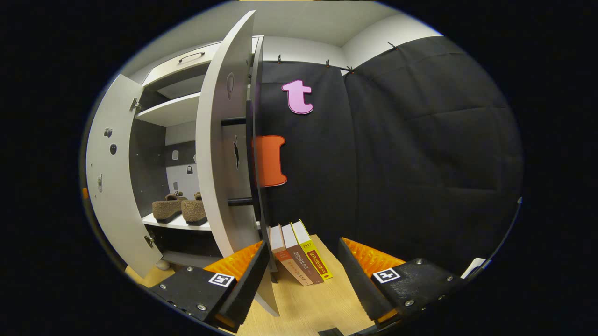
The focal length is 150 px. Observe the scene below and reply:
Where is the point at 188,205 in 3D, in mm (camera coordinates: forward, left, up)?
(367, 349, -119)

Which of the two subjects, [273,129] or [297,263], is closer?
[297,263]

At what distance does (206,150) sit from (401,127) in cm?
96.9

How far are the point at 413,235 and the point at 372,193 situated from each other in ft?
1.484

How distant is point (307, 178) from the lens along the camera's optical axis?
3.237 feet

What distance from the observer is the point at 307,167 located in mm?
984

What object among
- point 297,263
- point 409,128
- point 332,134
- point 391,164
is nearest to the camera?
point 297,263

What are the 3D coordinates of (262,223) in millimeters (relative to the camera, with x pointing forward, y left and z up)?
(408, 108, -174)

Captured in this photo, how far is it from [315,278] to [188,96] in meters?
0.911

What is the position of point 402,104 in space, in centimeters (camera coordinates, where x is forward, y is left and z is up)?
(67.2, -62.9, 46.5)

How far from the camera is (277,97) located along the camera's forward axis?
0.909 meters

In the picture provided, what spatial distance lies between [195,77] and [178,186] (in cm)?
63.1

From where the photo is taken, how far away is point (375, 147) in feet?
3.041

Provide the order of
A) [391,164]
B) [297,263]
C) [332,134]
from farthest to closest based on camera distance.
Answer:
[332,134], [391,164], [297,263]

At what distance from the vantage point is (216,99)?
0.402 feet

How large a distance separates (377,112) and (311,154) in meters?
0.586

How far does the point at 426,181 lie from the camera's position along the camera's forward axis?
59.7 centimetres

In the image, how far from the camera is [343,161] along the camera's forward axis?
1.036m

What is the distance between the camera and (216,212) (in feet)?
0.406

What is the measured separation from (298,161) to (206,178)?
0.860m

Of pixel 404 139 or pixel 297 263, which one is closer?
pixel 297 263

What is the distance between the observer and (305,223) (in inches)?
39.37
